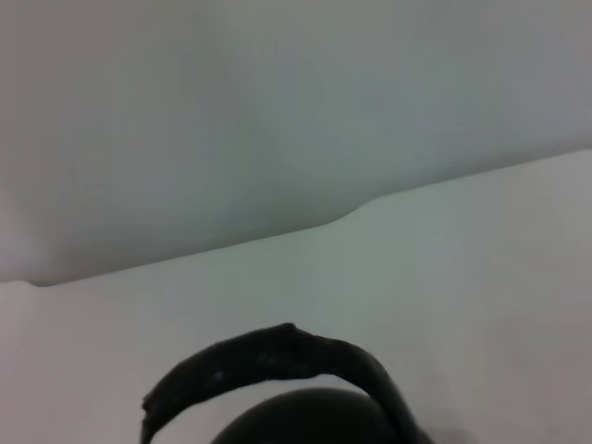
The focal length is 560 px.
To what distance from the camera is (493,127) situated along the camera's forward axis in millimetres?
482

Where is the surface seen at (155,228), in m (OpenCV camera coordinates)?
(-0.149, 0.005, 0.572)

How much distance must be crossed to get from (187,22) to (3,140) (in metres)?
0.214

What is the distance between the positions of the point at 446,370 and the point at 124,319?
0.288 metres

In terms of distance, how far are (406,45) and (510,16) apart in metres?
0.077

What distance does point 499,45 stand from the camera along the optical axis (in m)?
0.434

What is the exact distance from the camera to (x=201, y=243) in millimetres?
583

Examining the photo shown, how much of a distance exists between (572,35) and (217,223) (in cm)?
35.0

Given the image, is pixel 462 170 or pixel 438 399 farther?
pixel 462 170

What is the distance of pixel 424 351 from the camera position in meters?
0.364

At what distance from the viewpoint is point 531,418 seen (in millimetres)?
308

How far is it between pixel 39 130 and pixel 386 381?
372 millimetres

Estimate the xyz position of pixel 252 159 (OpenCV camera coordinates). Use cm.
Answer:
(-4.5, -5.9, 51.3)

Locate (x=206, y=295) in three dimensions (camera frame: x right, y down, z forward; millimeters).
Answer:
(-83, 63, 485)

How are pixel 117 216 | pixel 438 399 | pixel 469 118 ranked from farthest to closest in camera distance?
pixel 117 216
pixel 469 118
pixel 438 399

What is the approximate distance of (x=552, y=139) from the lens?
19.16 inches

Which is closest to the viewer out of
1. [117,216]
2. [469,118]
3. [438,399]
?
[438,399]

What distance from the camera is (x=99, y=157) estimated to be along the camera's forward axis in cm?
52.0

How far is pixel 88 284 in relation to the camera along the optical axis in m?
0.565

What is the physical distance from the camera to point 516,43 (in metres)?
0.432

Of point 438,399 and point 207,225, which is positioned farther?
point 207,225

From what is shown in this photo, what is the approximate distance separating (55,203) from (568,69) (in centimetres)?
47.7
